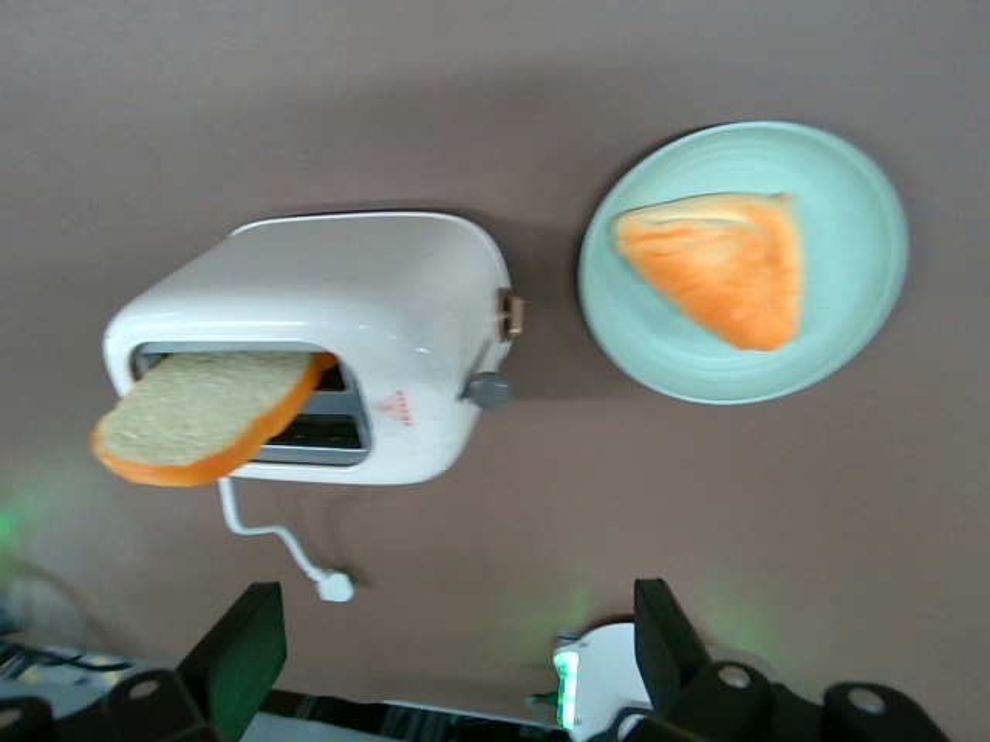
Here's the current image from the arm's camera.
Is the plate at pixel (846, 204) left or right of the robot hand? Reply in plain English.
The plate? right.
The plate — how far ahead of the fingertips along the approach axis (centimeters)? Reply in plain English.
23.5 centimetres.
